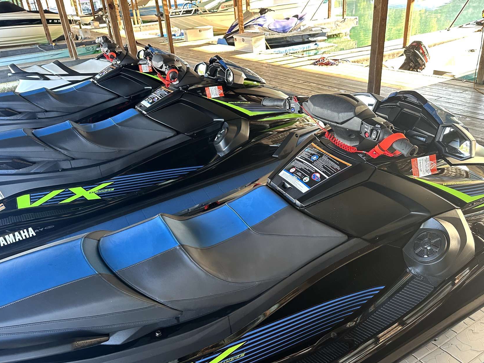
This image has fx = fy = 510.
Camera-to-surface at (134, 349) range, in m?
1.66
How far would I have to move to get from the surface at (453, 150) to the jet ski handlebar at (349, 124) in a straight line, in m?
0.50
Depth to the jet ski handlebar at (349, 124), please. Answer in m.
1.84
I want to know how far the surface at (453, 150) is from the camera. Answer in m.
2.02
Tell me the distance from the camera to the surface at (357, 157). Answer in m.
1.95
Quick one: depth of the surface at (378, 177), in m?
1.92
